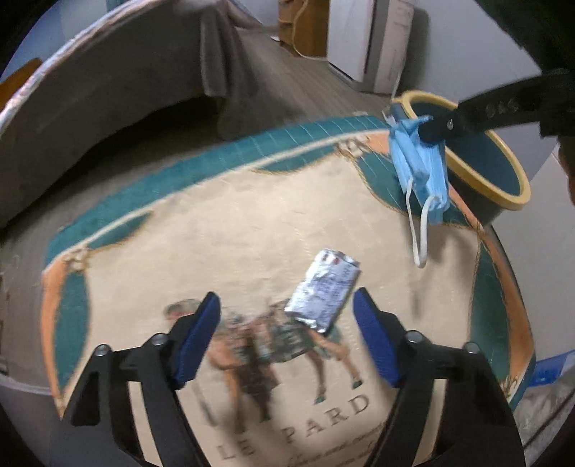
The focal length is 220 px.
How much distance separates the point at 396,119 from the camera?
23.9 cm

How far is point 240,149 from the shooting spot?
0.210 meters

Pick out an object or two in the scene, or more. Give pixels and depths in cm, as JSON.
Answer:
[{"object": "rug", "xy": [216, 223], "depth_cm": 18.0}, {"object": "foil wrapper", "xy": [325, 287], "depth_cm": 14.5}]

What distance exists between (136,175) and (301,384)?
0.694 m

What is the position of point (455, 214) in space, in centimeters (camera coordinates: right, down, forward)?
(16.7, -2.2, 17.4)

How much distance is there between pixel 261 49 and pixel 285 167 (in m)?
1.789

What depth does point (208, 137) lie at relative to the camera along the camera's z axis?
0.611m

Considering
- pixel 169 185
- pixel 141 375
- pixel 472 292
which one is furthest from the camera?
pixel 169 185

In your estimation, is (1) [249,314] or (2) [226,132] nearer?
(1) [249,314]

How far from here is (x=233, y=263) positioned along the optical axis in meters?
0.165

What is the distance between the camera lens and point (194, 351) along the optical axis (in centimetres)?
7.2

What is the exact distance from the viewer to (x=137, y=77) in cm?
36.9

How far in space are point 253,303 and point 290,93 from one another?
0.874m

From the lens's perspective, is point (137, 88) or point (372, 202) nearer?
point (372, 202)

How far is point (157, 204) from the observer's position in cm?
18.4

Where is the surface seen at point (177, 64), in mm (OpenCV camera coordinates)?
(-285, -445, 385)

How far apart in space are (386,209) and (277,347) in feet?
0.471

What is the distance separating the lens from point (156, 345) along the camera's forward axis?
0.063 metres
